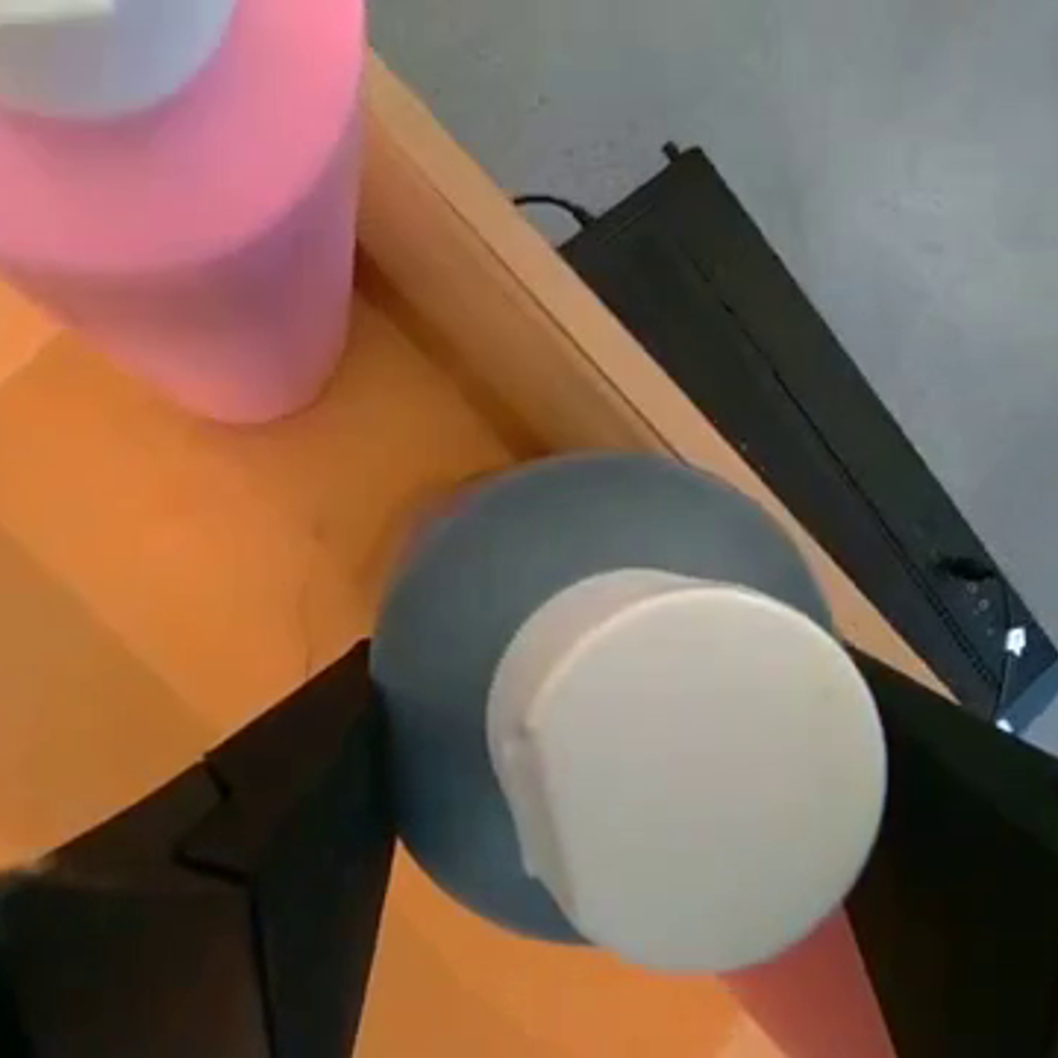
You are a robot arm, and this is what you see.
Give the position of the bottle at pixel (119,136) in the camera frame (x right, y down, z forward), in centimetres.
(-3.4, -3.3, 8.1)
